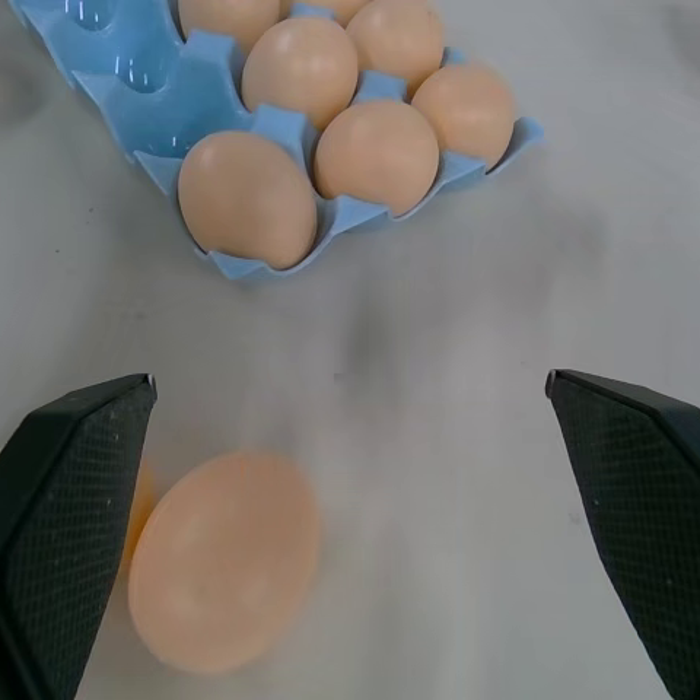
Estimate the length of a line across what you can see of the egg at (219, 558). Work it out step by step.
Physical size ≈ 4.0 cm
Opposite edges: (145, 530), (307, 593)
Size in pixels = √((307 - 145)² + (593 - 530)²) = 174 px
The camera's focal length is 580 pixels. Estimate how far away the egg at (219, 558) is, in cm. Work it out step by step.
Distance from the camera = focal length × physical size / size in pixels = 580 × 4.0 / 174 = 13.3 cm
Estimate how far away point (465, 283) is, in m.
0.221
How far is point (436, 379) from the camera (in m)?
0.195
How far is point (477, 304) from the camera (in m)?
0.216
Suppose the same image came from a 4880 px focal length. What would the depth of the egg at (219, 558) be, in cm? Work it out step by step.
Distance from the camera = focal length × physical size / size in pixels = 4880 × 4.0 / 174 = 112.2 cm
